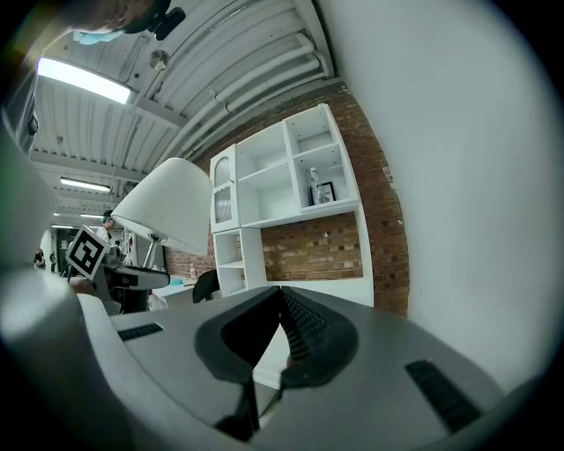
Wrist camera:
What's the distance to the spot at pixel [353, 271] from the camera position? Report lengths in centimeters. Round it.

Maybe 81cm.

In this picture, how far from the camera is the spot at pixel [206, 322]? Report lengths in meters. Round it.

Maybe 0.05m.

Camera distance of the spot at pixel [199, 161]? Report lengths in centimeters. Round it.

It's roughly 165cm from the lens.

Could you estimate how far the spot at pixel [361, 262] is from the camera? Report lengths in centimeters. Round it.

79cm, roughly.

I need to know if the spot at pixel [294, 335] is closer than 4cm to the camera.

nope

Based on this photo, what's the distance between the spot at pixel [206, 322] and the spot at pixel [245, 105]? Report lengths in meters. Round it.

Around 1.72m.

